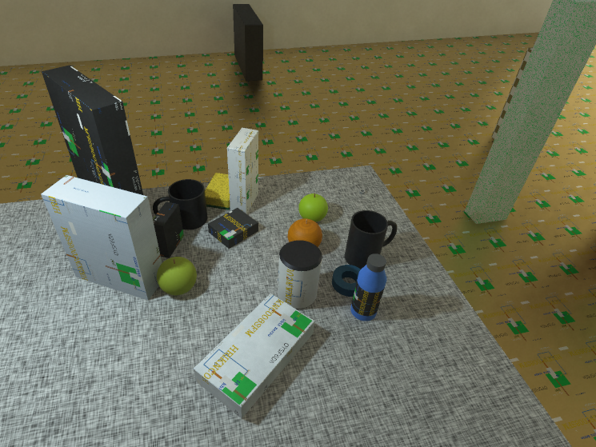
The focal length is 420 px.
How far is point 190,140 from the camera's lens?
261.9 cm

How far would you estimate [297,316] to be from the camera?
71.0 cm

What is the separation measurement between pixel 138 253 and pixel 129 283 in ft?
0.289

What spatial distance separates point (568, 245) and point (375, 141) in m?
1.234

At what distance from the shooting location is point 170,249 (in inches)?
32.90

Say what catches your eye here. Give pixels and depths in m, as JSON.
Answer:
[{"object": "bottle", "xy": [369, 289], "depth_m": 0.701}, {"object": "can", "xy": [298, 273], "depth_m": 0.701}, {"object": "box", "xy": [254, 354], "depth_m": 0.649}]

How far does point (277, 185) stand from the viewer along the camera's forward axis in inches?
41.42

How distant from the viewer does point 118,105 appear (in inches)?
27.08

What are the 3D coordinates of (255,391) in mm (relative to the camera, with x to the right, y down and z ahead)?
(-62, 244, 609)

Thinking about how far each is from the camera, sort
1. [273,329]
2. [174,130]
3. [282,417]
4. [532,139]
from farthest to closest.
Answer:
[174,130]
[532,139]
[273,329]
[282,417]

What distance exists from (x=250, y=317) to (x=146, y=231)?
22.4 cm

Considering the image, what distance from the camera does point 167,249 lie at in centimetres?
82.4

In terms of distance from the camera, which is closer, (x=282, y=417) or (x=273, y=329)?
(x=282, y=417)

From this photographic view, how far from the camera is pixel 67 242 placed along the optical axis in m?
0.723

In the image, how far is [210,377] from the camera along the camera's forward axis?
616mm

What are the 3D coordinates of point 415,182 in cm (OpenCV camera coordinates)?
(67.3, -23.4, 242.0)

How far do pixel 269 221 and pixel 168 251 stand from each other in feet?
0.764

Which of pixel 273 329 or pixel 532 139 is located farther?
pixel 532 139
